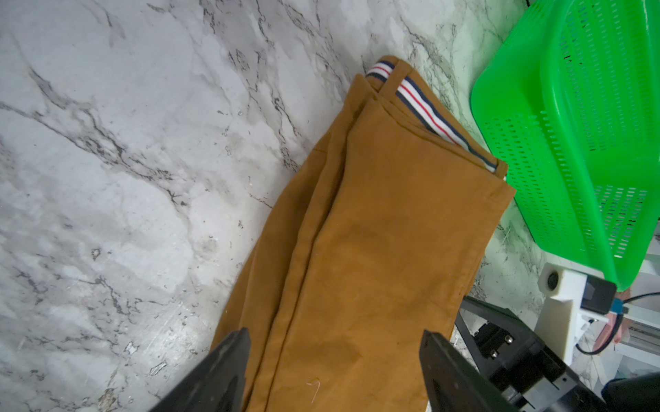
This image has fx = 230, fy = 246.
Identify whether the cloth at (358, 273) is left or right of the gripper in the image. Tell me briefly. Right, as far as I can tell.
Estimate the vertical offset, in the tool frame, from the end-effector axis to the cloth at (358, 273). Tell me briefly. Move the gripper 4.9 cm down.
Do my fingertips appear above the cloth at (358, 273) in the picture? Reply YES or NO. NO.
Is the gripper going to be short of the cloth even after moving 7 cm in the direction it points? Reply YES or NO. YES
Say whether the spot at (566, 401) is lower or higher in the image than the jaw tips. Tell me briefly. The spot at (566, 401) is lower in the image.
